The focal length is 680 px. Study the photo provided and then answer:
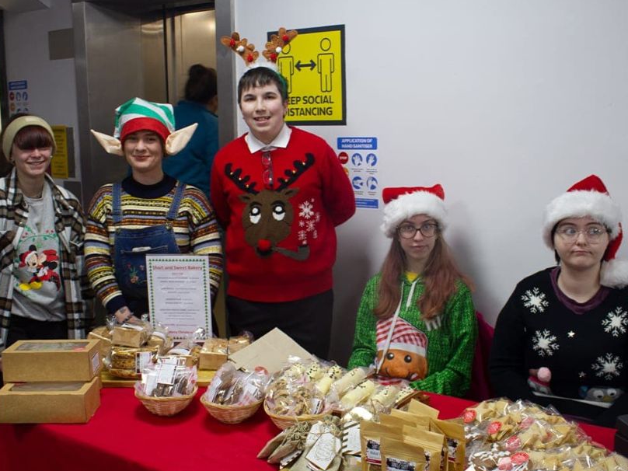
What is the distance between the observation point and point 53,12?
13.9 feet

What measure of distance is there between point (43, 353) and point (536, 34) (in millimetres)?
2186

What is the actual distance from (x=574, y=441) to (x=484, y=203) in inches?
58.1

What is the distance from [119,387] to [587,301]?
1590mm

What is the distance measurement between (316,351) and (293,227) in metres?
0.62

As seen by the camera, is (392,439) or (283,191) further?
(283,191)

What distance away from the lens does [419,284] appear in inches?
103

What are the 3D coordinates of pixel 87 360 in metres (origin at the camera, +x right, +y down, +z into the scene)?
(-0.68, 0.37, 2.05)

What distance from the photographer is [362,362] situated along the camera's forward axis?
8.63 feet

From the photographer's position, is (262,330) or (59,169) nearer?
(262,330)

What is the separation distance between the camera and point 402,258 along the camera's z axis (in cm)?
267

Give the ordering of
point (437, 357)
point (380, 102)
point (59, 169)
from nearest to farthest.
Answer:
point (437, 357)
point (380, 102)
point (59, 169)

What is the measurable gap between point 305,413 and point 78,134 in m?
2.94

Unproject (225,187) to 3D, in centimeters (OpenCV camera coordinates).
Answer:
(-37, -20, 288)

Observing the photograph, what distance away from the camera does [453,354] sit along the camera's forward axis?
2.56 metres

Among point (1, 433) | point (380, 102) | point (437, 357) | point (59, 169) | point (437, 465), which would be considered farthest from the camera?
point (59, 169)

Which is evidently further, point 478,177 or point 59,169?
point 59,169

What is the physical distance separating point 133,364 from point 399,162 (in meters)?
1.58

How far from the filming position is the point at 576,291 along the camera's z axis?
2.29m

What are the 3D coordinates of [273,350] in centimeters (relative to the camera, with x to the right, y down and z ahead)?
(-13, 38, 226)

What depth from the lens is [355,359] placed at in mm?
2651

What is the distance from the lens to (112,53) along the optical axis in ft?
13.7

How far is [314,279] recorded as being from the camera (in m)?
2.94
